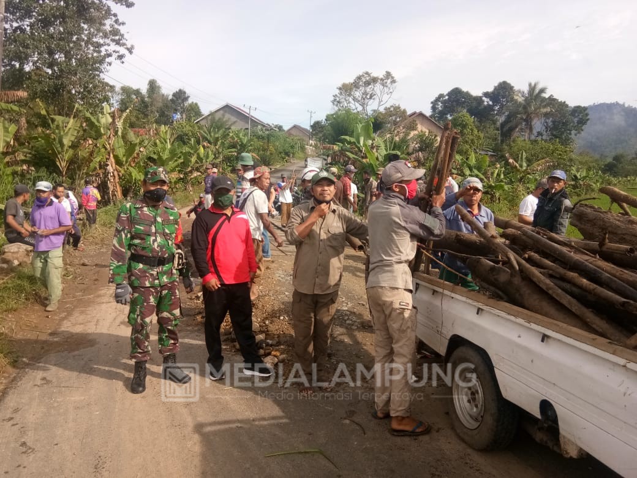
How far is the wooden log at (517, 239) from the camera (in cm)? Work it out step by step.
Opposite edges: (505, 229), (534, 250)
Actual size: about 29.4 cm
Apparent size = sqrt((534 - 505)^2 + (250 - 229)^2) = 36 px
Focal length: about 450 px
Depth = focal length * actual size / apparent size = 450 * 29.4 / 36 = 367.5 cm
